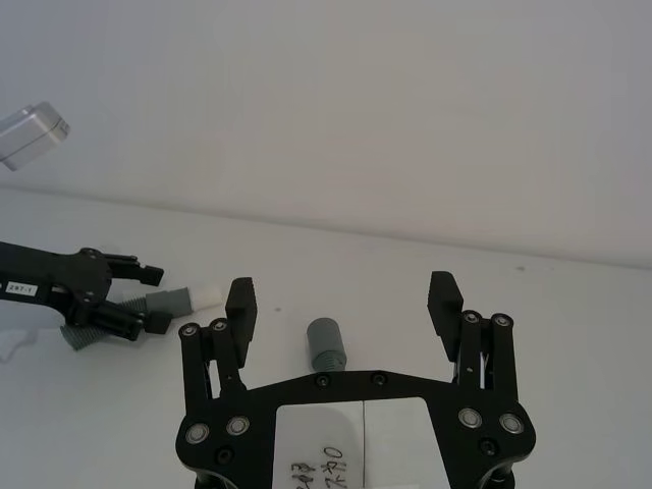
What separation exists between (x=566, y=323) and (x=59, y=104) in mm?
613

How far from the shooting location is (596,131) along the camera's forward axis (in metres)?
0.378

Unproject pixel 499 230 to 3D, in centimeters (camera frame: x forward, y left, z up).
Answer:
(46.4, -20.4, 1.6)

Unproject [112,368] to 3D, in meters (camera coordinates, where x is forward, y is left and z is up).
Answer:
(0.320, 0.170, -0.099)

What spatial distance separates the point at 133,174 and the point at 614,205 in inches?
22.42

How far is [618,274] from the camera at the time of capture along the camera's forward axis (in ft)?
1.380

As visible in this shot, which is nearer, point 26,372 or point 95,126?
point 26,372

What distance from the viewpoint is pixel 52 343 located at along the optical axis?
338 mm

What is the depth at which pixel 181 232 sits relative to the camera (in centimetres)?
50.1

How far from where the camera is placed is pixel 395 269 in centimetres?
44.8

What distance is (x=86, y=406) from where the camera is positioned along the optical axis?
0.292 metres

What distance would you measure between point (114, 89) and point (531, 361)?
518 mm

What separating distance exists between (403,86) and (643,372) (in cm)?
32.6

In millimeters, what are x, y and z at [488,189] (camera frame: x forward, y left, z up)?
(438, -181, 60)

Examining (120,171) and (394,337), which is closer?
(394,337)

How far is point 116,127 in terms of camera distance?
494 mm

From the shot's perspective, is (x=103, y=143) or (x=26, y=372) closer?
(x=26, y=372)

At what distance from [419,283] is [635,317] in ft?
0.655

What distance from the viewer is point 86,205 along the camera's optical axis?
0.552 m

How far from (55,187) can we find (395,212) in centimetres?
48.2

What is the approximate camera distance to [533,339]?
0.353m
